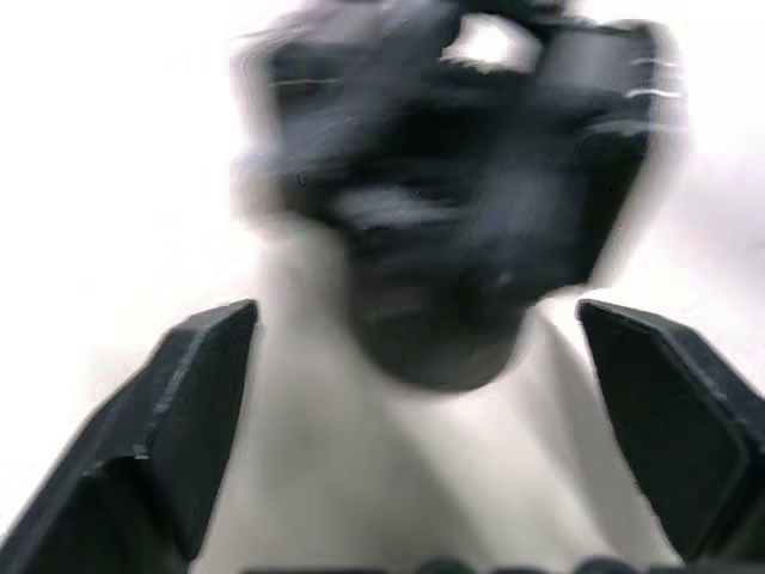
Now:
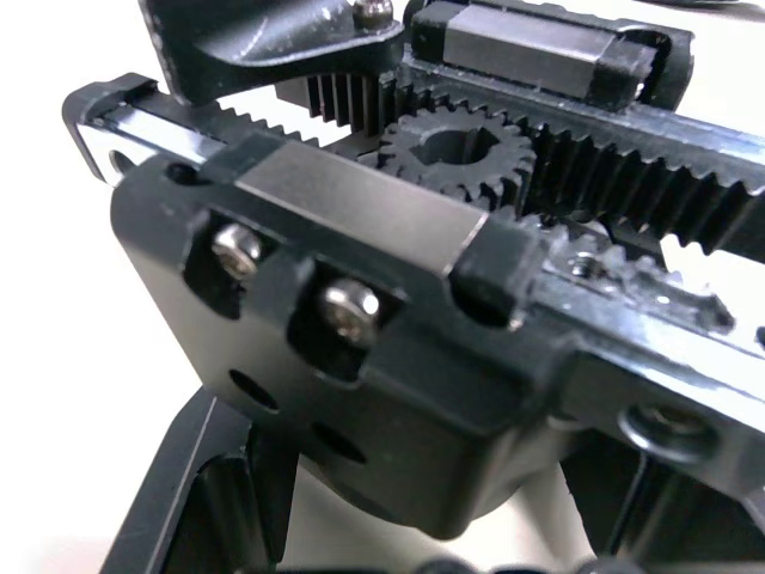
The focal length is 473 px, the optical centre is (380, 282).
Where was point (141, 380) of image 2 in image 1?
[106, 300]
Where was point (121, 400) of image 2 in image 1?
[85, 309]
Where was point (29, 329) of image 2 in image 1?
[65, 235]
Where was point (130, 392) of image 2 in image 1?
[94, 306]
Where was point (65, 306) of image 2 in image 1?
[96, 226]
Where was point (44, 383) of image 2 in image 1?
[52, 278]
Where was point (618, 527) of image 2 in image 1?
on the gripper
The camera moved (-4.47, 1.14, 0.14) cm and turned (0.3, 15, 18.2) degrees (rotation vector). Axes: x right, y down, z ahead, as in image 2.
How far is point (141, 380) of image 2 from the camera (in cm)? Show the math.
In image 1: (106, 300)
Lens distortion: small
Without the rotation = (106, 300) rotated by (-0.3, -15, -18.2) degrees = (-66, 432)
Parallax in x = -66 - 141 = -207 px
Pixels from centre = -66 - 380 = -446 px
Depth = (focal length · move right - pixels from centre · move ahead) / parallax = (473 · (-4.47) - (-446) · 0.14) / (-207) = (-2114.31 - (-62.44)) / (-207) = -2051.87 / (-207) = 9.9 cm
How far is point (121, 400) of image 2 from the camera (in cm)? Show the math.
In image 1: (85, 309)
Lens distortion: small
Without the rotation = (85, 309) rotated by (-0.3, -15, -18.2) degrees = (-92, 453)
Parallax in x = -92 - 121 = -213 px
Pixels from centre = -92 - 380 = -472 px
Depth = (focal length · move right - pixels from centre · move ahead) / parallax = (473 · (-4.47) - (-472) · 0.14) / (-213) = (-2114.31 - (-66.08)) / (-213) = -2048.23 / (-213) = 9.6 cm
